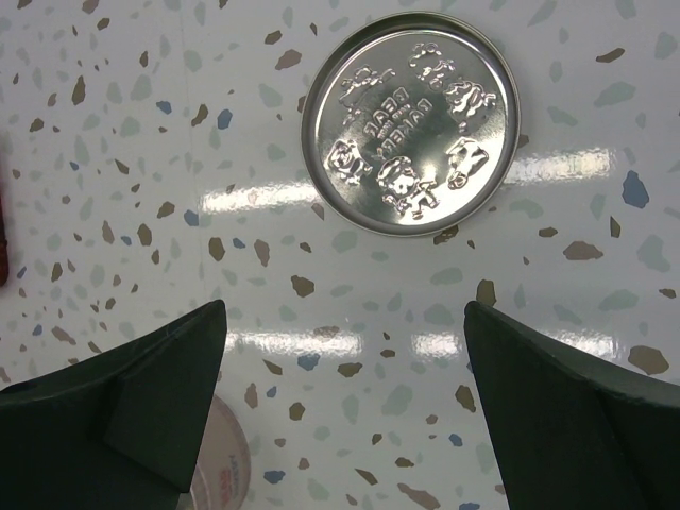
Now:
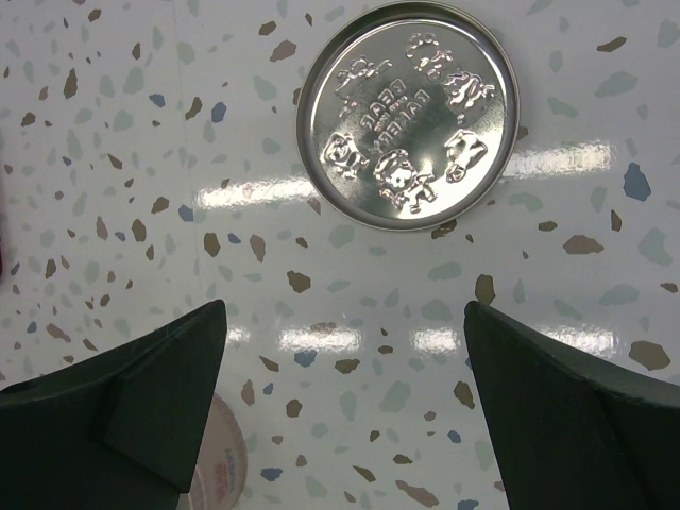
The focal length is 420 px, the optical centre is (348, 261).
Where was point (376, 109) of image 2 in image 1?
[379, 117]
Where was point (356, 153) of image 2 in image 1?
[359, 160]
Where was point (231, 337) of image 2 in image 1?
[234, 340]
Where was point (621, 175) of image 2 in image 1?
[619, 183]
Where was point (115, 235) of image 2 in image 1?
[121, 239]
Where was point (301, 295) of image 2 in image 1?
[304, 300]
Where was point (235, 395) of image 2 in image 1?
[238, 398]
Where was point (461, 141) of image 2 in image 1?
[463, 149]
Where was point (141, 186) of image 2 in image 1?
[147, 191]
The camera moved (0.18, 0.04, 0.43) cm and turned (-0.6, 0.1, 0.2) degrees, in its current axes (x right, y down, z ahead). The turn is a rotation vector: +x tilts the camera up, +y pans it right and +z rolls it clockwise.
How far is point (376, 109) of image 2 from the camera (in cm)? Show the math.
Match in image 1: (379, 117)
Lens distortion: small
Without the rotation = (379, 117) rotated by (0.6, -0.1, -0.2) degrees = (378, 112)
Parallax in y = 112 - 109 = 3 px, too small to triangulate
Estimated depth ~ 27.0 cm
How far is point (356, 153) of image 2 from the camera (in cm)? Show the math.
Match in image 1: (359, 160)
Lens distortion: small
Without the rotation = (359, 160) rotated by (0.6, -0.1, -0.2) degrees = (358, 155)
Parallax in x = 358 - 356 = 2 px, too small to triangulate
Estimated depth ~ 27.6 cm
